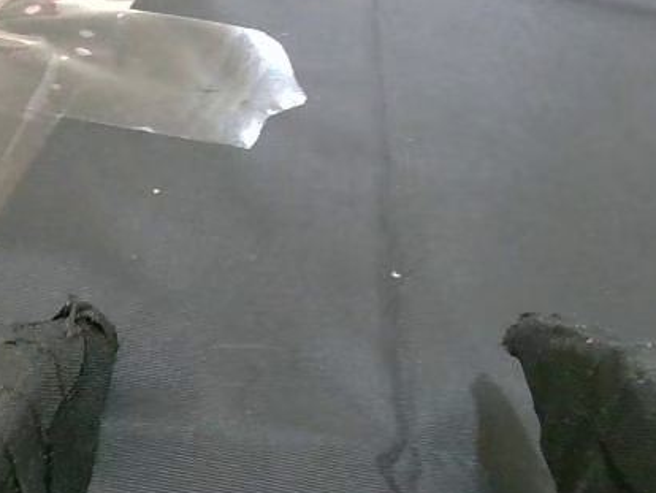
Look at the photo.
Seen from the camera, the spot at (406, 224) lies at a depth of 158 mm.
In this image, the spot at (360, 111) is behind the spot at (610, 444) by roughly 110 mm.
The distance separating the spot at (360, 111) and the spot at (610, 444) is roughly 129 mm.
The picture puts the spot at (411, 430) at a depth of 117 mm.
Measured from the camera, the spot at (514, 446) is 118 mm away.
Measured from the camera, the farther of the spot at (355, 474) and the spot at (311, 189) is the spot at (311, 189).
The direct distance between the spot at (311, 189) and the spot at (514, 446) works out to 76 mm.
